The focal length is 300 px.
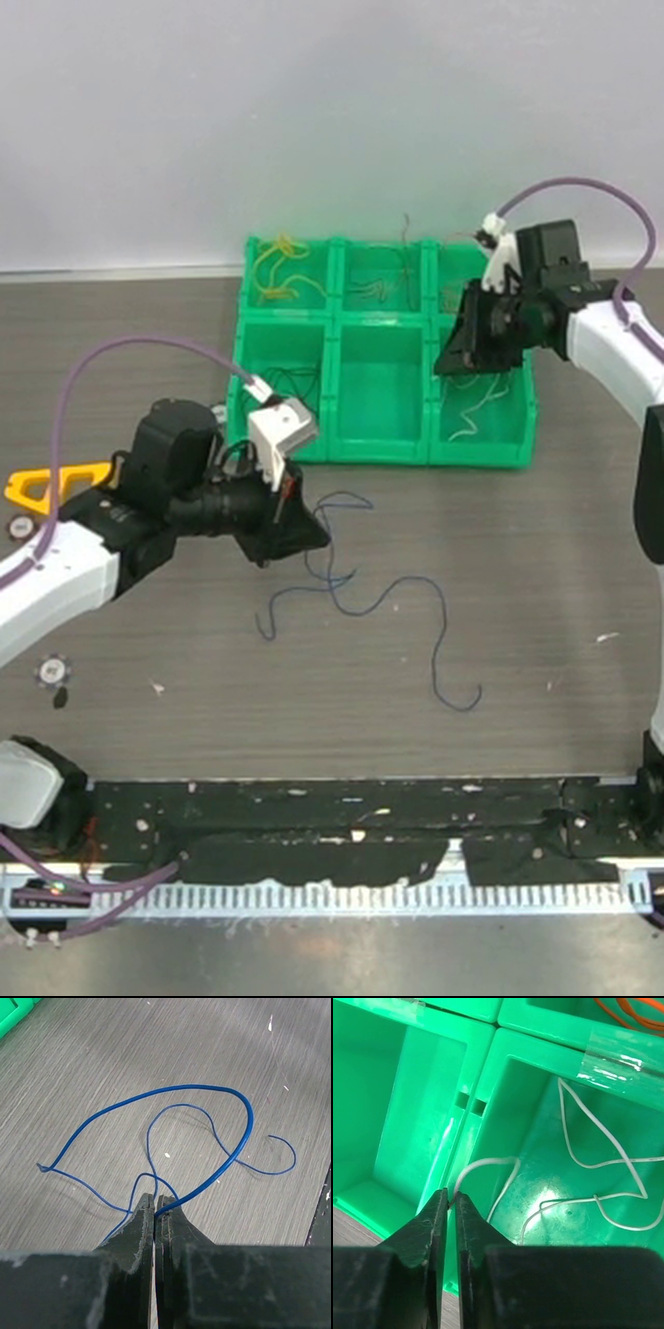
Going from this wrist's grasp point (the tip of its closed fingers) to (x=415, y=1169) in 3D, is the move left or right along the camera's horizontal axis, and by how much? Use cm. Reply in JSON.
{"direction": "left", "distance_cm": 4.9}

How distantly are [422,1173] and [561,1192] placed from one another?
117mm

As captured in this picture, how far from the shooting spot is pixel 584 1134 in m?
0.198

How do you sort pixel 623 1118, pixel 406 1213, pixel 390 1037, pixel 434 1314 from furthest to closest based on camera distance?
pixel 406 1213
pixel 390 1037
pixel 623 1118
pixel 434 1314

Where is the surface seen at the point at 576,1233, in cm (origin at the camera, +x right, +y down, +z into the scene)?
(5.2, 4.8, 21.1)

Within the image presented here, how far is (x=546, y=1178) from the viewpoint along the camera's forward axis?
0.696 feet

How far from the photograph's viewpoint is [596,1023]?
114 millimetres

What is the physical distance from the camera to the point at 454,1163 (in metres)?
0.148

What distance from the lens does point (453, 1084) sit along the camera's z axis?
0.743 ft

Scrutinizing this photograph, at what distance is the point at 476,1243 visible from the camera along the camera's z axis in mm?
83

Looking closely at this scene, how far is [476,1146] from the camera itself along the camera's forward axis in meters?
0.142

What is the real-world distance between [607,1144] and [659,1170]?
0.104 feet

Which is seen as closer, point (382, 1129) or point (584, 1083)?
point (584, 1083)

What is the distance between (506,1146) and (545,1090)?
4.9 centimetres

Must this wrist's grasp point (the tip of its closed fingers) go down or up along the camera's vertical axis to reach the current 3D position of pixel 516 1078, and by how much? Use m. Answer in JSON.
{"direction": "up", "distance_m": 0.058}

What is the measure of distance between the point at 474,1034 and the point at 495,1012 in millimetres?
13

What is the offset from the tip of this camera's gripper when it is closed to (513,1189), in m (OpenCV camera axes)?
(0.034, 0.002, 0.075)

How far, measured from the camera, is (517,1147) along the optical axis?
0.206 m

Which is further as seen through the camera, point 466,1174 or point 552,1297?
point 466,1174

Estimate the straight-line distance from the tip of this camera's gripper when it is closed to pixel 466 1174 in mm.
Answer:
15

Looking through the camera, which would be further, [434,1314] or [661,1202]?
[661,1202]

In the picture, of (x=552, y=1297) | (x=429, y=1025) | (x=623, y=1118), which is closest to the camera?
(x=552, y=1297)

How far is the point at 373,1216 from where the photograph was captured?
0.760ft

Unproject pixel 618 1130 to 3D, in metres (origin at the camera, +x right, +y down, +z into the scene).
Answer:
(0.071, -0.020, 0.190)

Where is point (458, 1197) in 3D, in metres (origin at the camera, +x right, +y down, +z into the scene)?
(-0.018, 0.015, 0.132)

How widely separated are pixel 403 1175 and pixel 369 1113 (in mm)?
62

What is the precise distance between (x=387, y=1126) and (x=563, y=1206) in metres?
0.162
